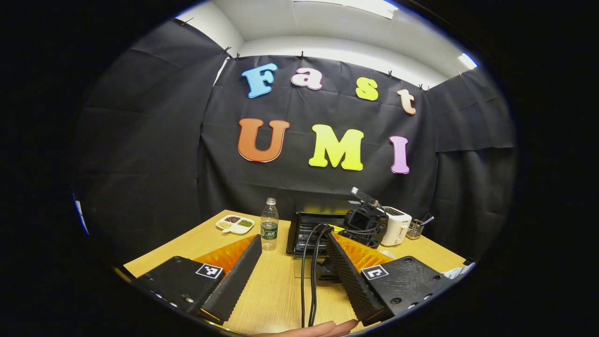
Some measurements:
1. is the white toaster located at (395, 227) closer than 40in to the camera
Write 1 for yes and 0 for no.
1
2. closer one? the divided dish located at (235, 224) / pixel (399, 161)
It's the divided dish located at (235, 224).
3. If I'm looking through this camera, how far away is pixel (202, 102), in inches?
Maybe 27.7in.
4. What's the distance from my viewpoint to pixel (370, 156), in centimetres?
The depth is 85.4cm.
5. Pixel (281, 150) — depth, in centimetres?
The camera is 84.9cm from pixel (281, 150).
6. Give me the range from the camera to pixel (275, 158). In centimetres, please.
Maybe 84.7cm.
